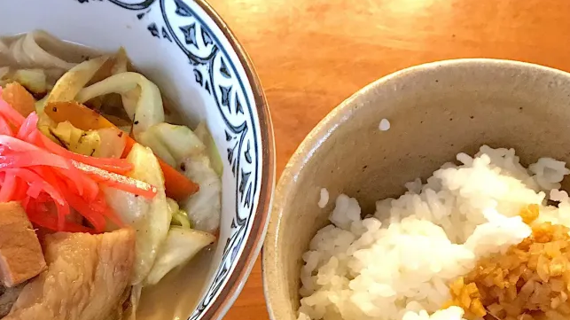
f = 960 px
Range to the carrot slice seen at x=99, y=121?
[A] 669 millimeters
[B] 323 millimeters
[B] 323 millimeters
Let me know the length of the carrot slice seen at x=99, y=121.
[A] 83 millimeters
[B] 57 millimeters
[B] 57 millimeters
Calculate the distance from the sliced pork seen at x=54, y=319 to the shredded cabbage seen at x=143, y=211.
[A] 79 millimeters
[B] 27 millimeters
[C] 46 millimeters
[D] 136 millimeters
[C] 46 millimeters
